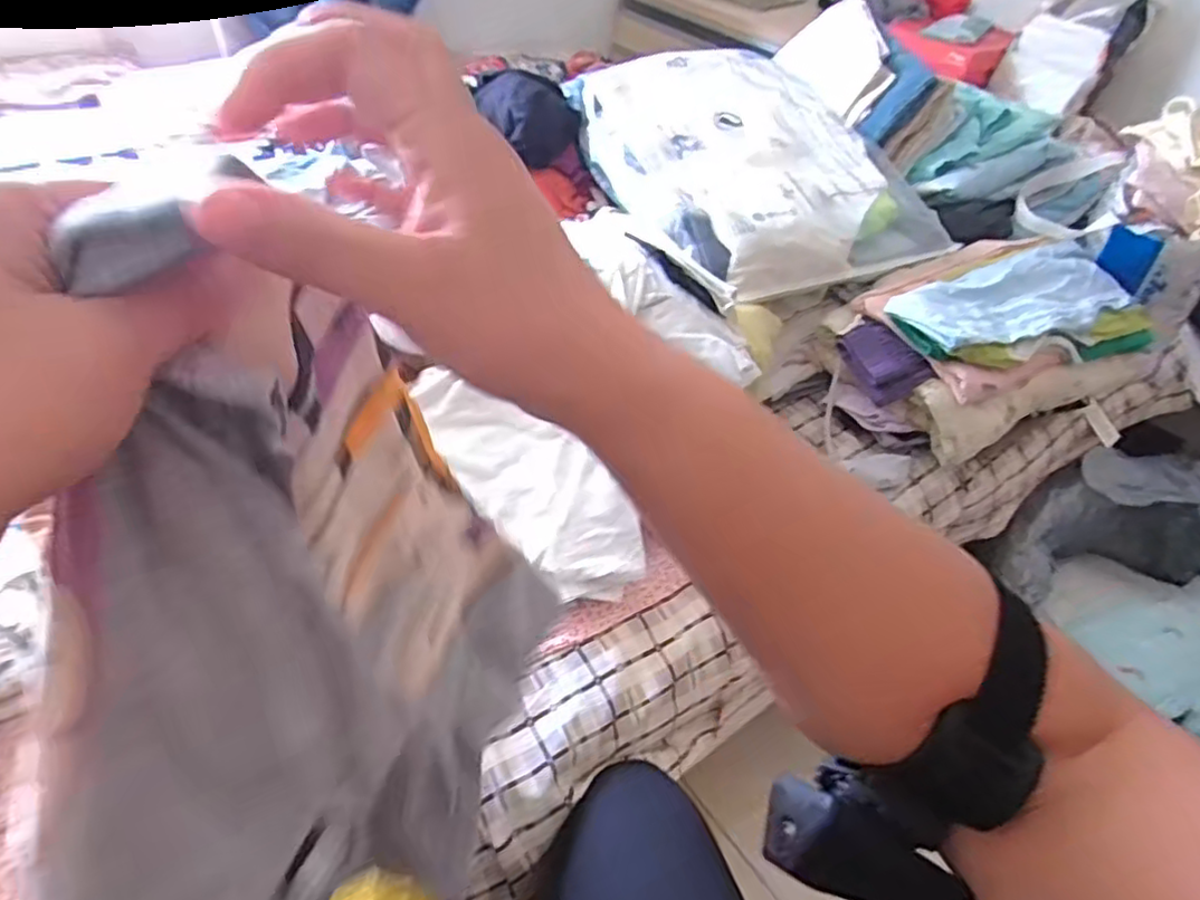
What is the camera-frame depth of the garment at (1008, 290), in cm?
90.5
